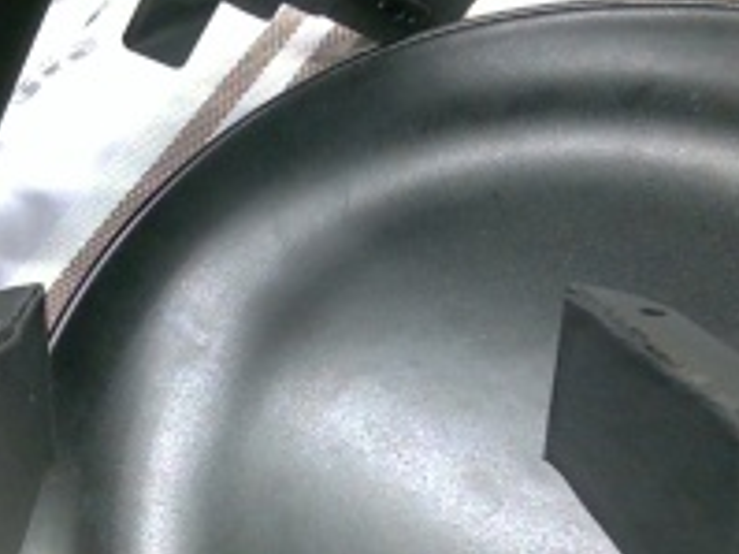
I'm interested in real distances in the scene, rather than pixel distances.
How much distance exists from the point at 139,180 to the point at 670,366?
0.181 meters

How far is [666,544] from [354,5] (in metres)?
0.159

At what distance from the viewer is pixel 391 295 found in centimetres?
18.3

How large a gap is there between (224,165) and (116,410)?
65mm

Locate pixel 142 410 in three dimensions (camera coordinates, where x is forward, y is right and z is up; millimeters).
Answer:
(174, -50, -30)

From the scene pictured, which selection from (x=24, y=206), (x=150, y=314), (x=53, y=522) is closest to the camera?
(x=53, y=522)

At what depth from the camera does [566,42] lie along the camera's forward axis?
19.3cm

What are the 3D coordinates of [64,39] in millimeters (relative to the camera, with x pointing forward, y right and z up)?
(285, -112, 88)

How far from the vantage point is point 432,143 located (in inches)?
7.80

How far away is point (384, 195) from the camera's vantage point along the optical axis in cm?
19.6

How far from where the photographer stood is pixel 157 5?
0.199m

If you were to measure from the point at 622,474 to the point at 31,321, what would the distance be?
69 mm

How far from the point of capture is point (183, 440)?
0.171 metres

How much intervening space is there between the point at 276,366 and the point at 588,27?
103 millimetres

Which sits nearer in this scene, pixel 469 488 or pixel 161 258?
pixel 469 488

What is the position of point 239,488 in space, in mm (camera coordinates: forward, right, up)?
(164, -27, -44)

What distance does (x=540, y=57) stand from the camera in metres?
0.194

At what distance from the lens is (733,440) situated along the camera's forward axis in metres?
0.077

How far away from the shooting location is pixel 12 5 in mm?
194

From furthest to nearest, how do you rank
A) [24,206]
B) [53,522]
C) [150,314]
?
[24,206]
[150,314]
[53,522]

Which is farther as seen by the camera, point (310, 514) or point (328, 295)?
point (328, 295)

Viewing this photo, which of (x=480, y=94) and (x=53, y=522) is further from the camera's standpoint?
(x=480, y=94)
